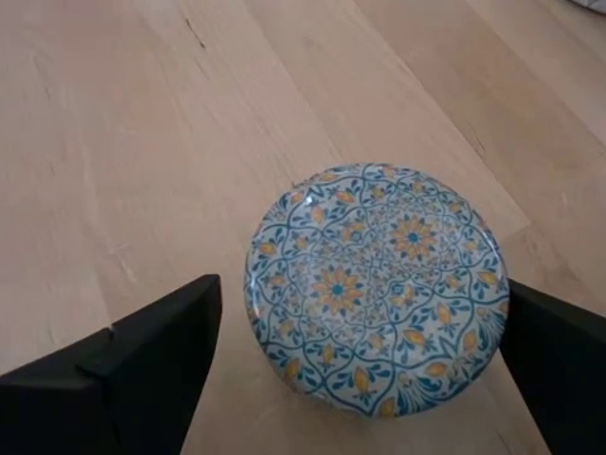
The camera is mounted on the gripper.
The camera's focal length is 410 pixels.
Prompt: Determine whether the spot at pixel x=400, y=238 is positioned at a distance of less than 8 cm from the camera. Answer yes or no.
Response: no

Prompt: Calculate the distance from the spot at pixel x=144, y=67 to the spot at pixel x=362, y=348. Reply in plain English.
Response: Taking depth into account, the spot at pixel x=144, y=67 and the spot at pixel x=362, y=348 are 15.1 cm apart.

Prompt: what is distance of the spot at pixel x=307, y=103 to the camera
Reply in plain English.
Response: The z-distance from the camera to the spot at pixel x=307, y=103 is 16.8 cm.

